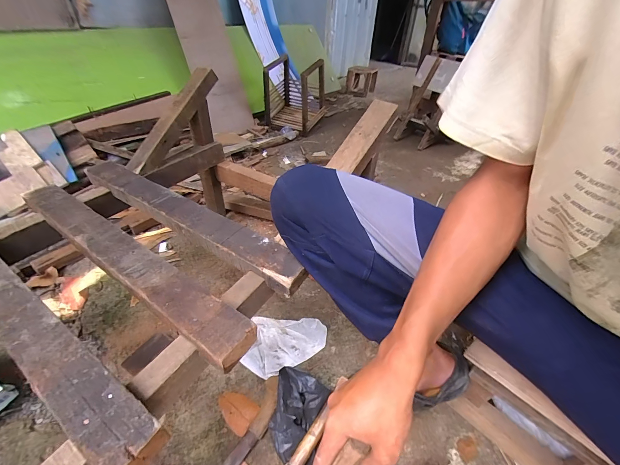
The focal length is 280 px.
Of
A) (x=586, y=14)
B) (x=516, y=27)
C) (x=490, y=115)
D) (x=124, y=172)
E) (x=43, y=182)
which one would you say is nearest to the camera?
(x=586, y=14)

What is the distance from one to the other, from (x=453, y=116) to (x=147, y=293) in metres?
0.453

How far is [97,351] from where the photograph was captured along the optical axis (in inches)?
27.94

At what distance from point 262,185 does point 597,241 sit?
0.723m

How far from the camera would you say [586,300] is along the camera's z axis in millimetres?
243

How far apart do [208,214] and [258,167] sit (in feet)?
2.978

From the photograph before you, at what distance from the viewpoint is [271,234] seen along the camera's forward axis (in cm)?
104.7

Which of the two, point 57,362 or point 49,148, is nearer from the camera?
point 57,362

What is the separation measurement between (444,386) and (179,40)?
5.812 ft

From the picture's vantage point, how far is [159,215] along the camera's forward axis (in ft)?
1.884

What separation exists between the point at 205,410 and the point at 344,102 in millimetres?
2548

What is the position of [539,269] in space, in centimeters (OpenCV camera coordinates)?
(27.5, 4.5, 34.1)

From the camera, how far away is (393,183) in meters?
1.438

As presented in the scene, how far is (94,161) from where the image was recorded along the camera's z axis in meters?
1.105

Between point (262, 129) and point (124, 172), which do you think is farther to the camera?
point (262, 129)

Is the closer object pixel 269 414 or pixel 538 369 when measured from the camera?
pixel 538 369

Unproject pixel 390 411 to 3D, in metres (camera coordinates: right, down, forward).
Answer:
(0.076, 0.168, 0.267)

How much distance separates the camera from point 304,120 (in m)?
1.793

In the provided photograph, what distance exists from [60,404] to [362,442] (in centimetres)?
32.2

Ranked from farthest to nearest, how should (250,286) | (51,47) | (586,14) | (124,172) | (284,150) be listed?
1. (284,150)
2. (51,47)
3. (124,172)
4. (250,286)
5. (586,14)

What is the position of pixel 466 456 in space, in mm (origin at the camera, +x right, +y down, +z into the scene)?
(305, 435, 553)

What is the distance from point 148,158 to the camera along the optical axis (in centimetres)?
69.7

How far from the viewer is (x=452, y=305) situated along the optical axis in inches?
11.70
